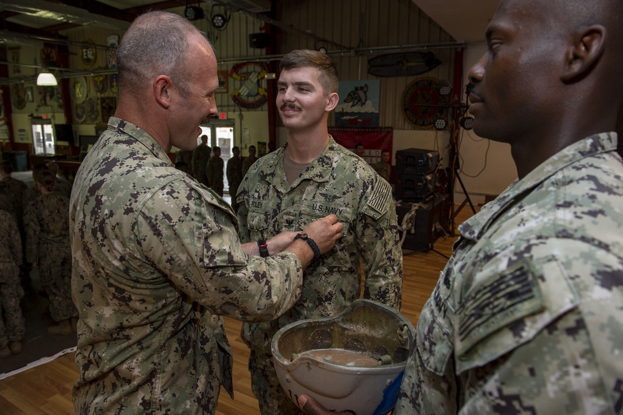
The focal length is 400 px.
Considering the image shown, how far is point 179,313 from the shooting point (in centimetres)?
126

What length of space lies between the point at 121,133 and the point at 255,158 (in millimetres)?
8533

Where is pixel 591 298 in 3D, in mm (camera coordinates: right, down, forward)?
(350, 113, 503)

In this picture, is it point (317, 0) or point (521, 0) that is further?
point (317, 0)

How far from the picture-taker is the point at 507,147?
8484mm

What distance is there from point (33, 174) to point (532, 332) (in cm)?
553

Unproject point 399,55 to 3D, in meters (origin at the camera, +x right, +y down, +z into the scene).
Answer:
(2.06, -3.56, 9.41)

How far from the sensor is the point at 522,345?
0.53m

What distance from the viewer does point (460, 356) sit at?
1.99ft

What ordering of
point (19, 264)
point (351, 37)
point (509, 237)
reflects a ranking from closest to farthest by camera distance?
point (509, 237) → point (19, 264) → point (351, 37)

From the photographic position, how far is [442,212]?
714 centimetres

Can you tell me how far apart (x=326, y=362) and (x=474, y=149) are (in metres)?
9.18

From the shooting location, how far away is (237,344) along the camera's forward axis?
356cm

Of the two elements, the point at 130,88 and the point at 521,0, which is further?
the point at 130,88

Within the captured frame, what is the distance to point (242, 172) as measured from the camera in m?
9.87

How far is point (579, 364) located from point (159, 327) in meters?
1.09

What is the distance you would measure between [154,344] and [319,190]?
2.96 feet

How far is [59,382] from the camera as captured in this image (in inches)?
119

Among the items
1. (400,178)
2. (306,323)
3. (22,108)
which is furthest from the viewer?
(22,108)

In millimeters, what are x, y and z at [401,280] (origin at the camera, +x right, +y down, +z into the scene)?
(419, 338, 1872)

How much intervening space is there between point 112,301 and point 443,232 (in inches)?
254

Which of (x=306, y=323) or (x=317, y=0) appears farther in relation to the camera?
(x=317, y=0)

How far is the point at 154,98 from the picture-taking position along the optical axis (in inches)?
48.3
